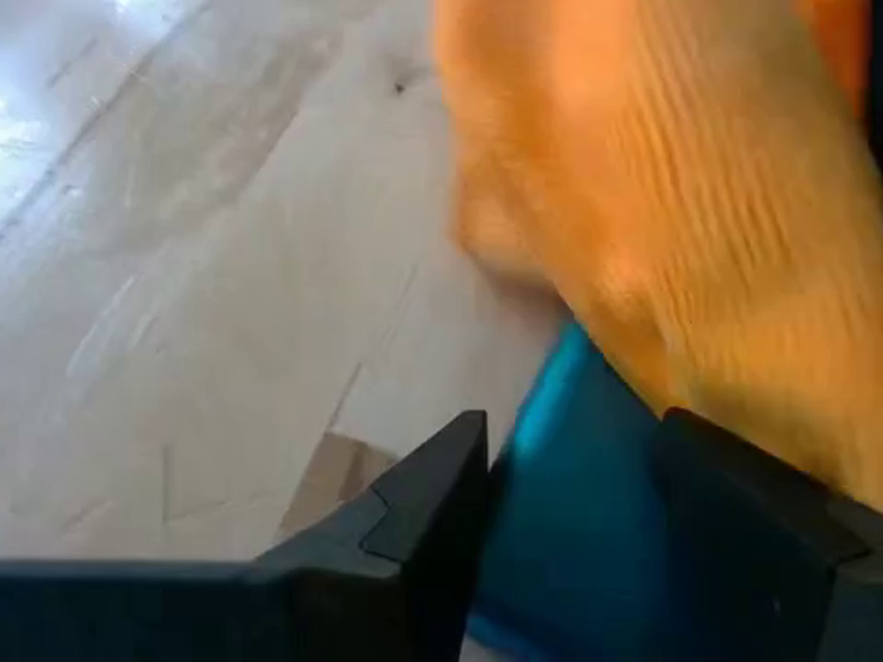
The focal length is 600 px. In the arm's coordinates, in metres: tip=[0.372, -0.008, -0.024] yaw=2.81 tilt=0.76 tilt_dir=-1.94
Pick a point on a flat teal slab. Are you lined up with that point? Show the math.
Flat teal slab: at (569, 497)
Where the gripper would land if it went straight down: (574, 440)
Error right in the picture ≈ -0.002 m
Error up in the picture ≈ -0.012 m
Picture right, in the arm's axes = (cos(yaw), sin(yaw)) = (cos(2.81), sin(2.81)) = (-0.946, 0.326)
Picture up, in the arm's axes = (-sin(yaw), cos(yaw)) = (-0.326, -0.946)
Move = error right · picture right + error up · picture up = -0.002 · (-0.946, 0.326) + (-0.012) · (-0.326, -0.946) = (0.006, 0.011) m
Goal = tip + move = (0.372, -0.008) + (0.006, 0.011) = (0.378, 0.003) m
Distance to move = √(0.006² + 0.011²) = 0.013 m
Lined up (within 0.02 m)? 0.013 < 0.02, so yes
